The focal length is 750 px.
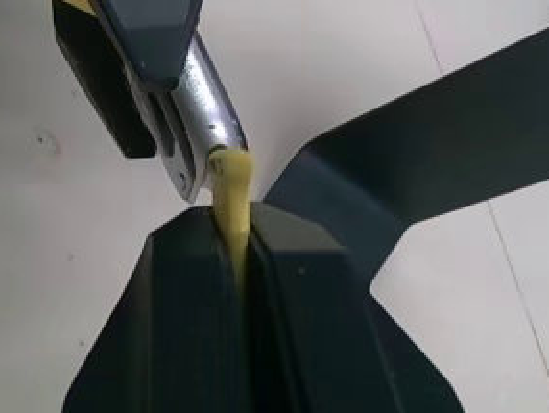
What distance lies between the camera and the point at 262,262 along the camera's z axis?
7.8cm

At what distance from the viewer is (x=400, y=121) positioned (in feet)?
0.794

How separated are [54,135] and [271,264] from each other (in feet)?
0.500

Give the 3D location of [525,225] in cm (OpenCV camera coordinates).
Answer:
(11.4, 0.9, 37.6)

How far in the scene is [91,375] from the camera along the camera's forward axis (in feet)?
0.227

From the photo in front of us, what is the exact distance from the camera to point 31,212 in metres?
0.202

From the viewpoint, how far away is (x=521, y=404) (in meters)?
0.332

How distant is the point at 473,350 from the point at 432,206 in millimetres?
77

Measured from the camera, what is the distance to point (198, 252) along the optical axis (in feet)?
0.258

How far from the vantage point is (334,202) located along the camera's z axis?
271mm

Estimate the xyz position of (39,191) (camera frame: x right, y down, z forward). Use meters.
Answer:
(-0.065, -0.004, 0.206)

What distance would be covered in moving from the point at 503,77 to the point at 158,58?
13.7 centimetres

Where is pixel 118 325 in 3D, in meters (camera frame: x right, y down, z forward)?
(-0.015, 0.012, 0.074)

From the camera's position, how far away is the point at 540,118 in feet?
0.729

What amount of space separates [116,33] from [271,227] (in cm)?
3.5

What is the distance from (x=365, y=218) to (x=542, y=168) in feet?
0.205

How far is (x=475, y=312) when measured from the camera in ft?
1.086
